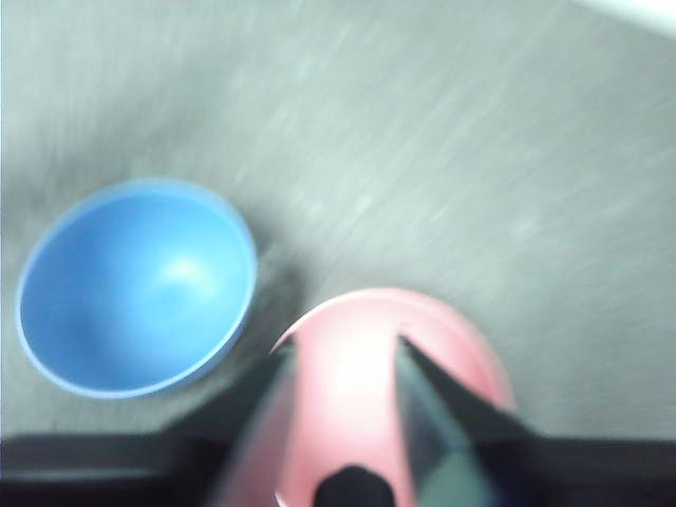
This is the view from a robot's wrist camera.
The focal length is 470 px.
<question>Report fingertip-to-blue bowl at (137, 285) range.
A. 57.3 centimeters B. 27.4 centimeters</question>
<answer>B</answer>
